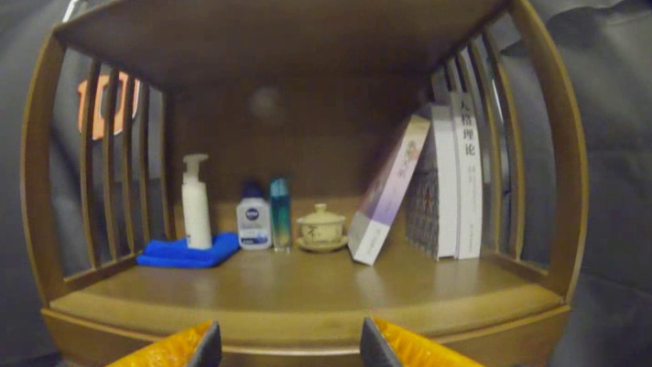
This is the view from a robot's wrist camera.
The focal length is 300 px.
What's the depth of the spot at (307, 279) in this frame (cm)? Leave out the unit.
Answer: 33.7
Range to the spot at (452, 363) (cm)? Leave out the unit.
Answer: 8.6
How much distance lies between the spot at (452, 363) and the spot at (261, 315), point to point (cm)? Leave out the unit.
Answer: 19.5
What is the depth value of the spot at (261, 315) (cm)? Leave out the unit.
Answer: 23.6
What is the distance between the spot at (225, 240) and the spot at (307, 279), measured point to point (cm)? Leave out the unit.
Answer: 22.0
